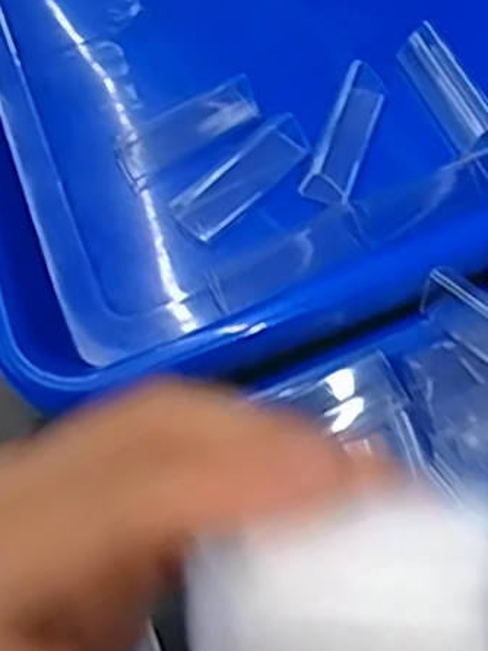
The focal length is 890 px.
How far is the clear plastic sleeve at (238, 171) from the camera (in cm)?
32.1
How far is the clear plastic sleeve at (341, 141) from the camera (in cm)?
33.2
